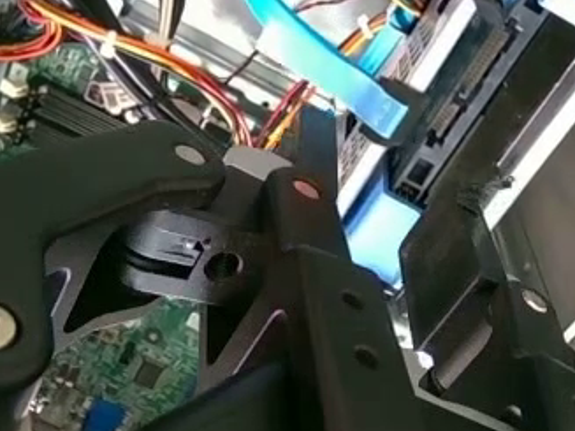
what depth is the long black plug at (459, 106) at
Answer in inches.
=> Around 7.5in.
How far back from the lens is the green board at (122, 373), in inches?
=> Depth: 17.2in.
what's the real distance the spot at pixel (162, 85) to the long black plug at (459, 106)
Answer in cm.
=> It's about 14.0cm.
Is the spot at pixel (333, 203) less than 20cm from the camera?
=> Yes
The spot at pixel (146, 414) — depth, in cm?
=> The camera is 45.2cm from the spot at pixel (146, 414).
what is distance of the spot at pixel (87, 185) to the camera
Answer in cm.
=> It's 9.4cm away.
